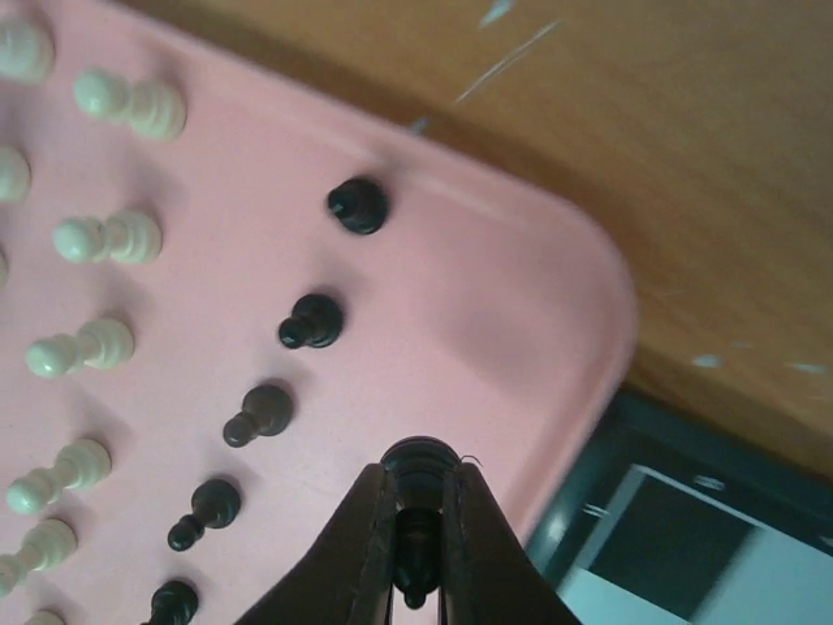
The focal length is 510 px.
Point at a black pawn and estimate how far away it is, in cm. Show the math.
Position in the image: (215, 501)
Edge pixels: (187, 549), (228, 483)
Size in the image = sqrt((228 - 187)^2 + (549 - 483)^2) = 78 px
Physical size: about 2.3 cm
Distance = focal length * physical size / size in the image = 510 * 2.3 / 78 = 15.0 cm
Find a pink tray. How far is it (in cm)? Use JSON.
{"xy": [487, 341], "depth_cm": 14.2}
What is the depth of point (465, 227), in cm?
13.8
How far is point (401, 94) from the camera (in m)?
0.14
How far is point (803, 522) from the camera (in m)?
0.12
